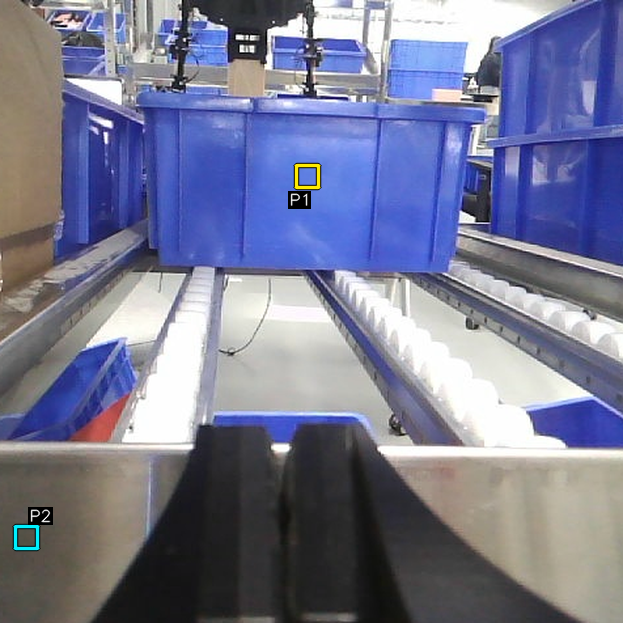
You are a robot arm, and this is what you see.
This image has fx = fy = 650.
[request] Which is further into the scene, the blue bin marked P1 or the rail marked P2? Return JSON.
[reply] {"value": "blue bin"}
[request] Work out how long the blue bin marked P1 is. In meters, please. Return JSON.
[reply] {"value_m": 0.34}
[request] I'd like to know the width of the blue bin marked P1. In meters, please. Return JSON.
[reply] {"value_m": 0.18}
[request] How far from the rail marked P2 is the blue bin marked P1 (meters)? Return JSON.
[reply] {"value_m": 0.55}
